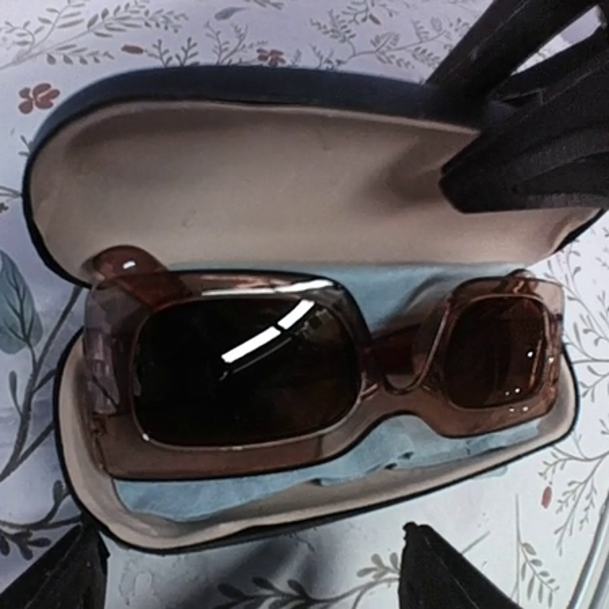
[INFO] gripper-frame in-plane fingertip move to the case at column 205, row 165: 9 mm to the left / 77 mm up
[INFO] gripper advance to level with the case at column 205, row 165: 23 mm
